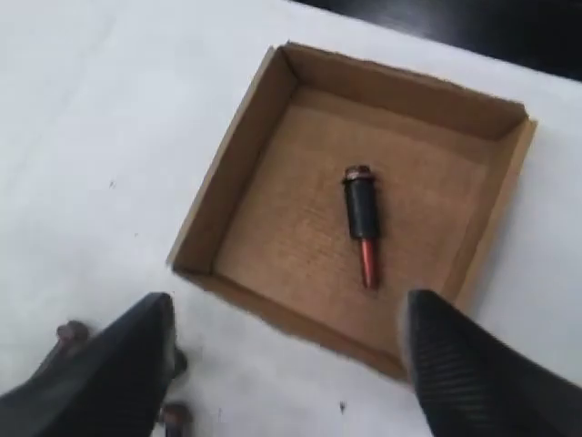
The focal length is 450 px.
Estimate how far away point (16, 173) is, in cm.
35.1
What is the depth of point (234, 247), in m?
0.293
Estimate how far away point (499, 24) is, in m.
0.292
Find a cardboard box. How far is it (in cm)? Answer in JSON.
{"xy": [291, 219], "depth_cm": 28.9}
